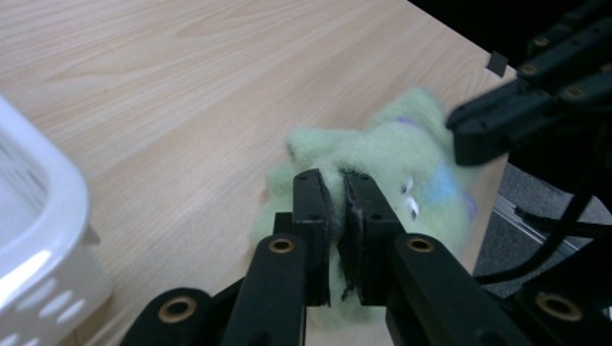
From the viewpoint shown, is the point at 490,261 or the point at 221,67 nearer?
the point at 221,67

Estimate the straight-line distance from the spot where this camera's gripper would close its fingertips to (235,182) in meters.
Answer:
0.078

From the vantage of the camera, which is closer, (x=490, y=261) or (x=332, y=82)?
(x=332, y=82)

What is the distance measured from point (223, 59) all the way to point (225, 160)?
0.089 m

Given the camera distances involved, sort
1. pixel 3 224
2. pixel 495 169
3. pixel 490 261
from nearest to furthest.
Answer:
1. pixel 3 224
2. pixel 495 169
3. pixel 490 261

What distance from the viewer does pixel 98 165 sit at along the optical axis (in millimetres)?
156

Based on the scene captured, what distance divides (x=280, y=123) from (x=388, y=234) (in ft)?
0.492

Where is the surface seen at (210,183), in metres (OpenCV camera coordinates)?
(-0.052, 0.006, 0.169)

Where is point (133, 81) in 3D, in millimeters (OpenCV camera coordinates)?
(-106, -56, 191)

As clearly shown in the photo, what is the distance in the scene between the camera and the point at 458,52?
1.105ft

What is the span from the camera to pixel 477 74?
0.322 metres

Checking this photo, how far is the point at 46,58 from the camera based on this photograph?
18.1 cm

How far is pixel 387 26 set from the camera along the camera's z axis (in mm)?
325

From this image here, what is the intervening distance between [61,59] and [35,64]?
0.013 meters

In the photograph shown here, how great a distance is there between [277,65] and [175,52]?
0.073m

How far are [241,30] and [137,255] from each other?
18.9cm

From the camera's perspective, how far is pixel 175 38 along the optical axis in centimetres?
22.3

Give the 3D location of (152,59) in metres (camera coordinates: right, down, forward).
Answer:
(-0.101, -0.075, 0.205)

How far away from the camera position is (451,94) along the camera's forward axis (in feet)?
0.940

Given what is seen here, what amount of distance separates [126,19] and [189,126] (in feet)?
0.342

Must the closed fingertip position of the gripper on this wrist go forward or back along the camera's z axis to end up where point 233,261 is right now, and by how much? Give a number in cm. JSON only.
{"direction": "forward", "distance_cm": 3.7}

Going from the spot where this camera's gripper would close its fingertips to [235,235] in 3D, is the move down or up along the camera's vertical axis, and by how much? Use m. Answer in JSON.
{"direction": "down", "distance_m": 0.024}

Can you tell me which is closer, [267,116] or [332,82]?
[267,116]

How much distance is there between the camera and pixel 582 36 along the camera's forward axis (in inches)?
5.44

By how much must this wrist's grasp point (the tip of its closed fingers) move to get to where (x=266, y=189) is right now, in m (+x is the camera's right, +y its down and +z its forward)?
(-0.032, 0.002, 0.064)

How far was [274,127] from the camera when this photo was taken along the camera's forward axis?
0.204 m

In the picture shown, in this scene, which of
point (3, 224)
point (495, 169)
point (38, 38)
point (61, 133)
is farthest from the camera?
point (495, 169)
